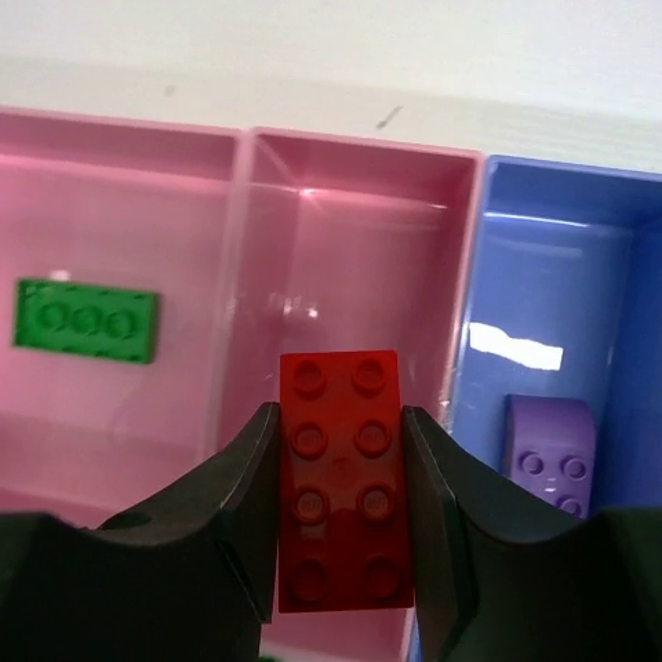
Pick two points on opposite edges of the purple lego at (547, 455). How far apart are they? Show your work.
True span ≈ 3.4 cm
Edges: (503, 452), (594, 459)
Span in the image = √((594 - 503)² + (459 - 452)²) = 91 px
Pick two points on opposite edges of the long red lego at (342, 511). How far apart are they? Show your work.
True span ≈ 6.2 cm
Edges: (336, 351), (346, 609)
Span in the image = √((346 - 336)² + (609 - 351)²) = 258 px
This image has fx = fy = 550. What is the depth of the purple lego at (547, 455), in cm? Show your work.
Distance = focal length × true span / span in the image = 550 × 3.4 / 91 = 20.5 cm
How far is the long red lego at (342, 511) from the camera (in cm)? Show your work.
Distance = focal length × true span / span in the image = 550 × 6.2 / 258 = 13.2 cm
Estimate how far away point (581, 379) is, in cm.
22.8
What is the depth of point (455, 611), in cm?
7.4
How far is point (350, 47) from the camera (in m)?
0.24
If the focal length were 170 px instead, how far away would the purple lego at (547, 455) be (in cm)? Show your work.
Distance = focal length × true span / span in the image = 170 × 3.4 / 91 = 6.4 cm
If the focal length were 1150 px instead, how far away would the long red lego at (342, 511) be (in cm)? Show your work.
Distance = focal length × true span / span in the image = 1150 × 6.2 / 258 = 27.6 cm
